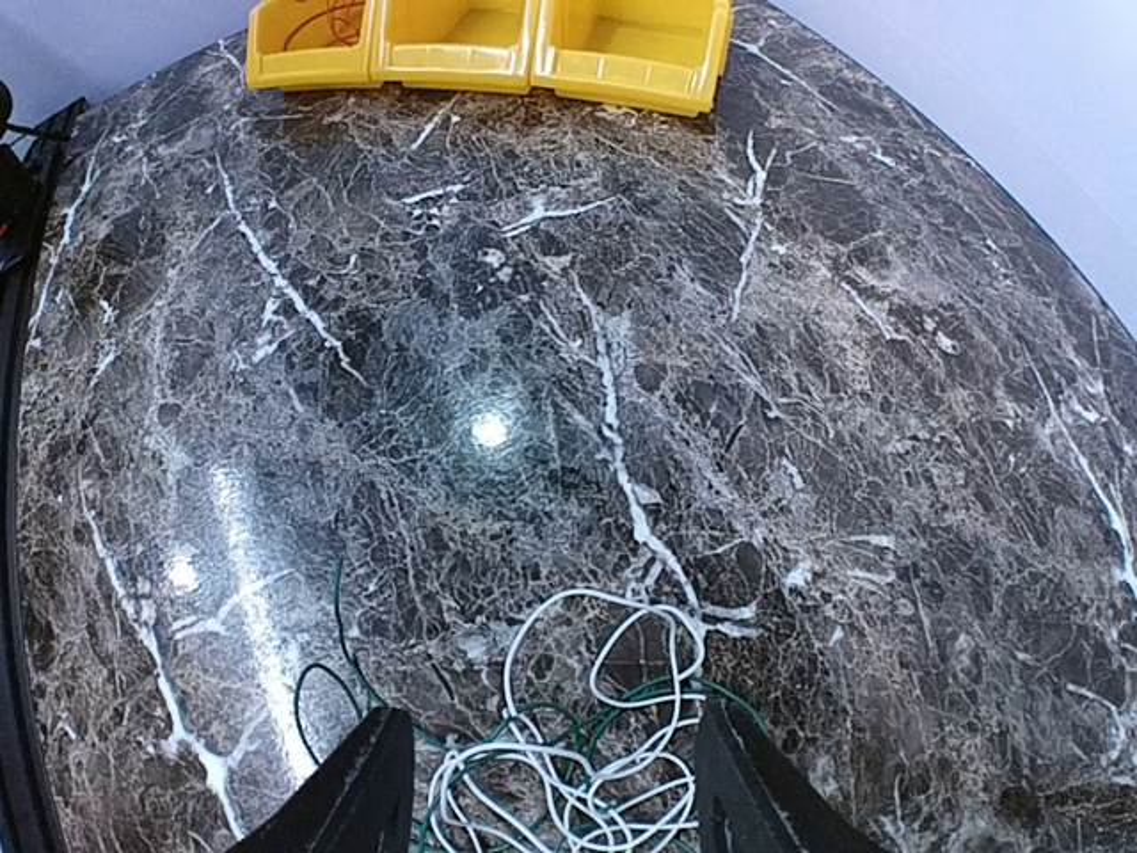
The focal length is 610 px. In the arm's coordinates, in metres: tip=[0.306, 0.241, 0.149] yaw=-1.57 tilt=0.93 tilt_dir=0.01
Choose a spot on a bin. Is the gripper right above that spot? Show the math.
Bin: pixel (494, 63)
Going straight down, the gripper lands at: (562, 728)
Offset right in the picture ~ -0.040 m
Offset up in the picture ~ 0.383 m
Picture right, in the arm's axes = (cos(yaw), sin(yaw)) = (cos(-1.57), sin(-1.57)) = (0.001, -1.000)
Picture up, in the arm's axes = (-sin(yaw), cos(yaw)) = (1.000, 0.001)
Move = offset right * picture right + offset up * picture up = -0.040 * (0.001, -1.000) + 0.383 * (1.000, 0.001) = (0.383, 0.040) m
Goal = tip + move = (0.306, 0.241) + (0.383, 0.040) = (0.689, 0.281) m
Length of the move = sqrt(0.383**2 + 0.040**2) = 0.385 m
Lined up (within 0.02 m)? 0.385 >= 0.02, so no
